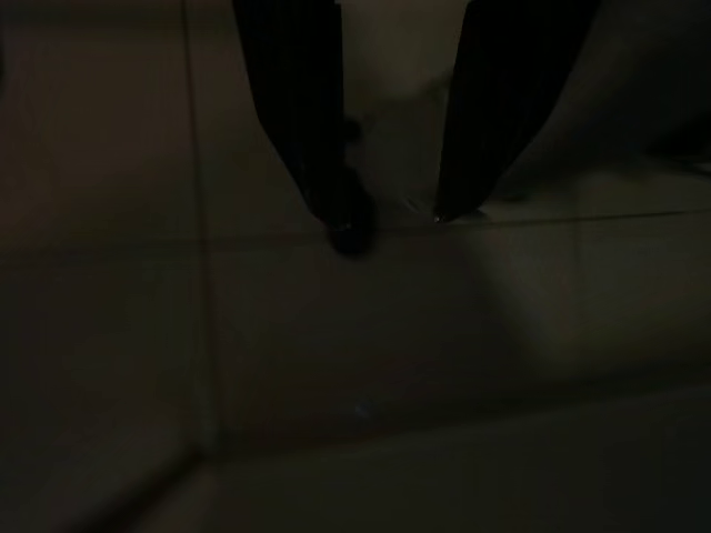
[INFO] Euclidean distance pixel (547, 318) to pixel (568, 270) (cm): 9.0
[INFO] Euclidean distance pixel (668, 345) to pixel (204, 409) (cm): 82.0
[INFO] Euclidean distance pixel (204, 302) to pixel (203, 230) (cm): 9.6
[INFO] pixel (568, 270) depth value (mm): 755
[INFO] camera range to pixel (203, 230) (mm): 584
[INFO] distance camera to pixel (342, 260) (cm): 61.7
